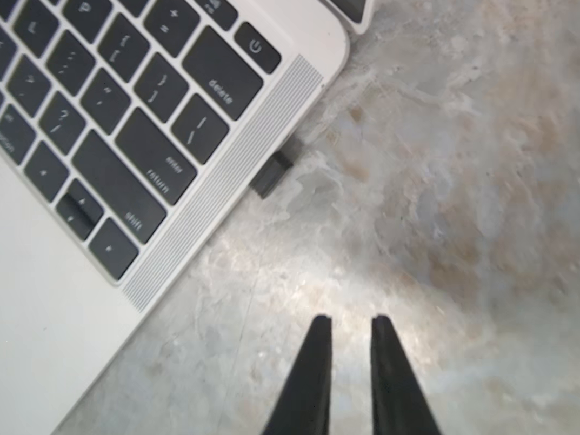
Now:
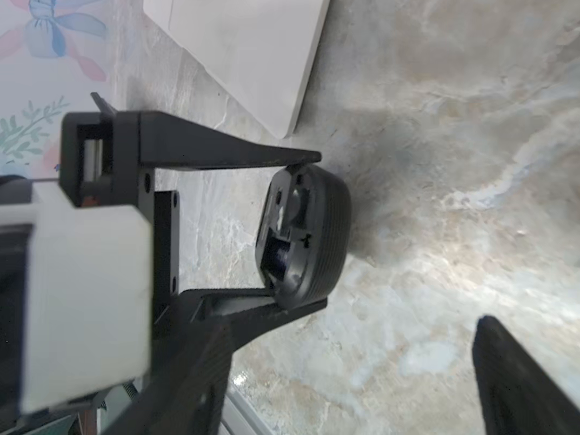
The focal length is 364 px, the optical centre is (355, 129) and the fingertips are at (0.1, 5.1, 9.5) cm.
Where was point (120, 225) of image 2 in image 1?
out of view
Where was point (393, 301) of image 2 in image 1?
out of view
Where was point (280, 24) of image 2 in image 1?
[49, 310]
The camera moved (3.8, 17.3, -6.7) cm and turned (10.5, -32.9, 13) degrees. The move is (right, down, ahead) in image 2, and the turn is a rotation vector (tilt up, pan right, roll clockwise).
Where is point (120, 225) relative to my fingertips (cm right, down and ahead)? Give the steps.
In image 1: out of view, so can't triangulate
Depth by eye ≈ 7.5 cm
Right of the camera = (x - centre x) × depth / focal length = (120 - 355) × 7.5 / 364 = -4.8 cm
Down from the camera = (y - centre y) × depth / focal length = (225 - 129) × 7.5 / 364 = 2.0 cm
From the fingertips = (right, down, depth) - fingertips = (-4.8, 2.0, 7.5) - (0.1, 5.1, 9.5) = (-4.9, -3.1, -2.0) cm
Between the fingers? no
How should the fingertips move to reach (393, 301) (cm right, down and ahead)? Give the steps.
In image 1: out of view, so can't triangulate
Depth by eye ≈ 18.9 cm
Right of the camera ≈ 2.0 cm
Down from the camera ≈ 8.4 cm
From the fingertips = (right, down, depth) - fingertips = (2.0, 8.4, 18.9) - (0.1, 5.1, 9.5) = (1.9, 3.3, 9.4) cm
Between the fingers? no
